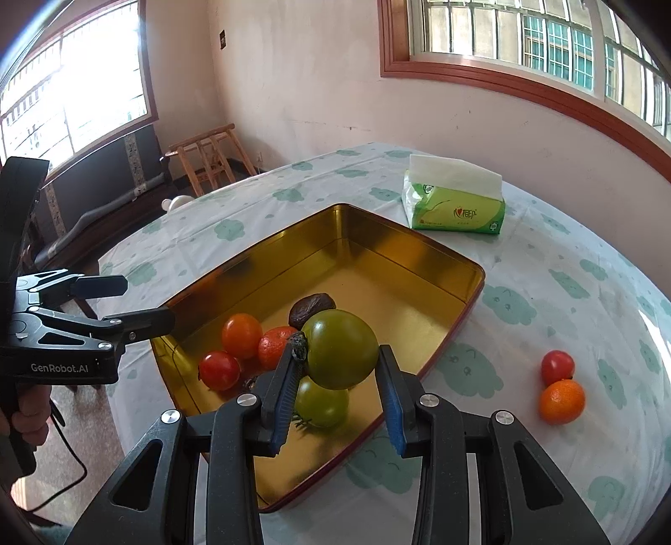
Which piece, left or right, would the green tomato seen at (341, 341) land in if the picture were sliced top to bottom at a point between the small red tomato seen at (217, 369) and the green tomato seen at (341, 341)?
right
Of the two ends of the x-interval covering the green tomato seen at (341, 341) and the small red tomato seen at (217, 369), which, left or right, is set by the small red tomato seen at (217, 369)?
left
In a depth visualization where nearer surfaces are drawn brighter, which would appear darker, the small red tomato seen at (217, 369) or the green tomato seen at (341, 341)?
the small red tomato
